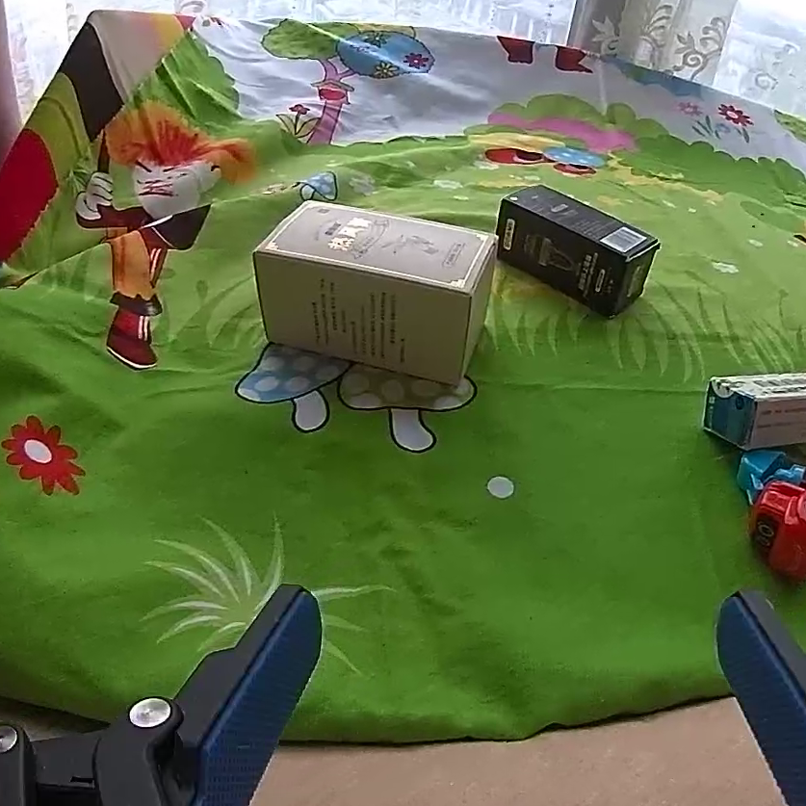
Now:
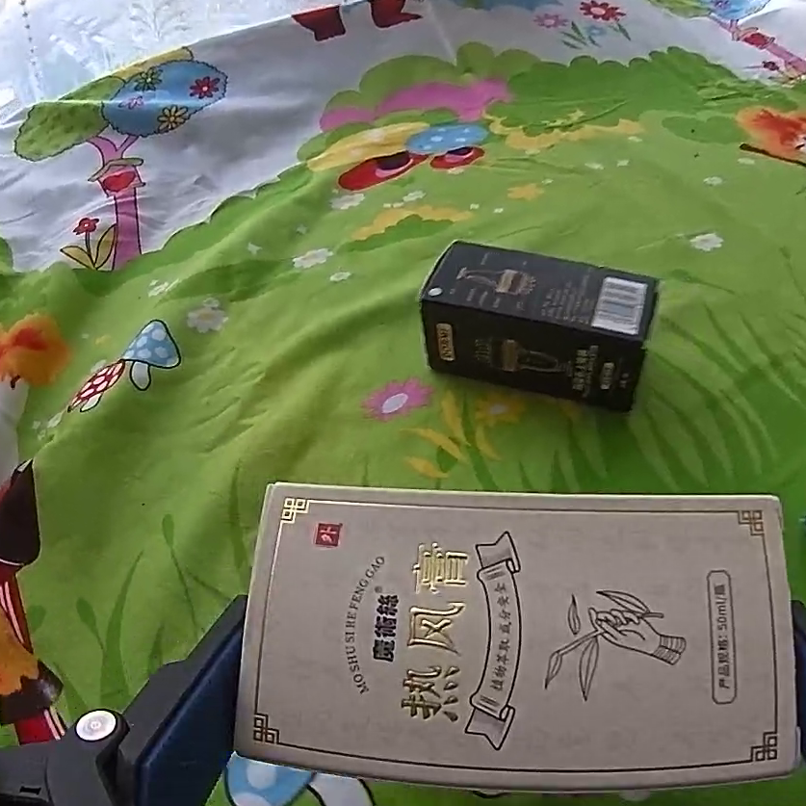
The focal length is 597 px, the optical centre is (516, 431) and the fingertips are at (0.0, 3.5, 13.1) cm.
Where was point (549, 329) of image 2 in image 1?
[572, 236]
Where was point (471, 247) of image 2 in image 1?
[548, 190]
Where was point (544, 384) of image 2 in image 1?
[562, 281]
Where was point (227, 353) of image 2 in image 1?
[367, 207]
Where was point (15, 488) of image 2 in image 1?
[192, 212]
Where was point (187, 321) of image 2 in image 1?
[349, 181]
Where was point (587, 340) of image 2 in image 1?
[593, 249]
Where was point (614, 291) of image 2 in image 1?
[623, 233]
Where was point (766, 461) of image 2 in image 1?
[693, 377]
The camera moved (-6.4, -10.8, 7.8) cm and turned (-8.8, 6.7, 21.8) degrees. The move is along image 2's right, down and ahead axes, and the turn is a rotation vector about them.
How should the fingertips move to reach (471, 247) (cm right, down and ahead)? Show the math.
In image 1: (548, 190)
Lens distortion: too large to triangulate
Estimated depth ≈ 22.3 cm
Right of the camera ≈ -1.7 cm
Down from the camera ≈ -7.1 cm
From the fingertips = (right, down, depth) − fingertips = (-1.7, -7.1, 22.3) − (0.0, 3.5, 13.1) = (-1.7, -10.6, 9.2) cm
Between the fingers? no
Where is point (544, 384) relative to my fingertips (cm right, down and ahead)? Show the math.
In image 1: (562, 281)
Lens distortion: small
Corrected for the turn = (562, 281) rotated by (8.8, -6.7, -21.8) degrees = (414, 187)
Shift in y = 187 − 384 = -197 px
Pixels from centre = 187 − 431 = -244 px
Depth = (focal length × move down − pixels from centre × move ahead) / shift = (597 × (-10.8) − (-244) × 7.8) / (-197) = (-6447.6 − (-1903.2)) / (-197) = -4544.4 / (-197) = 23.1 cm
Right of the camera = (x − centre x) × depth / focal length = (544 − 516) × 23.1 / 597 = 1.1 cm
Down from the camera = (y − centre y) × depth / focal length = (384 − 431) × 23.1 / 597 = -1.8 cm
From the fingertips = (right, down, depth) − fingertips = (1.1, -1.8, 23.1) − (0.0, 3.5, 13.1) = (1.1, -5.3, 10.0) cm
Between the fingers? no
